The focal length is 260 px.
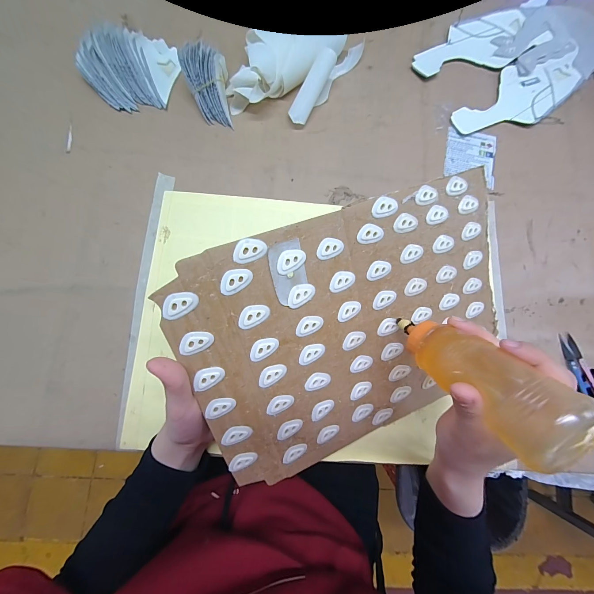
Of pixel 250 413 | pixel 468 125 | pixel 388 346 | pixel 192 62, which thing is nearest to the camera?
pixel 250 413

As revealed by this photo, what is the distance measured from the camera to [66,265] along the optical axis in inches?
12.47

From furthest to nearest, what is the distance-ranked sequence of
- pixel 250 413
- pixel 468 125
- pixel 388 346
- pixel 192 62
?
pixel 468 125, pixel 192 62, pixel 388 346, pixel 250 413

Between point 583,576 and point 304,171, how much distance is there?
161.3 cm

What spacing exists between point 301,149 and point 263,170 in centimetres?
6.3

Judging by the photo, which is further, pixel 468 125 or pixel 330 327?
pixel 468 125

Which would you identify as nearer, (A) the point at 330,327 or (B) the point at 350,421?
(A) the point at 330,327

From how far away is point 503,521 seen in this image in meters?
0.651

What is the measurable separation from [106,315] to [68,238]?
10.7cm

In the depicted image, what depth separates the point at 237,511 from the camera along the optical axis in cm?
35.5

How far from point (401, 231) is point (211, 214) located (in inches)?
9.39

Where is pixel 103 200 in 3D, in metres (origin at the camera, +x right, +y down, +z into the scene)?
(-0.248, -0.124, 0.339)

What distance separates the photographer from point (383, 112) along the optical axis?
383mm

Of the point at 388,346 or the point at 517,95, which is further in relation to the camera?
the point at 517,95

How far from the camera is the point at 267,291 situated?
0.213 meters

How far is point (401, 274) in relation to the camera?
10.02 inches

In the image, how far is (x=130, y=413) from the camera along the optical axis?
0.296 meters

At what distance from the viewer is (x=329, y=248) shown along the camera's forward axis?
0.223 m

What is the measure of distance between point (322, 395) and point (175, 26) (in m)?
0.548

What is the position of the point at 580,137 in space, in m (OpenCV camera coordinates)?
(0.423, -0.238, 0.395)

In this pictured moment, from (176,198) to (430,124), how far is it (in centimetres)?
37.0

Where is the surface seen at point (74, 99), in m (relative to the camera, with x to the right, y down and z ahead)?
(-0.302, -0.267, 0.359)

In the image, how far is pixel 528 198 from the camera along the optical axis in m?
0.372
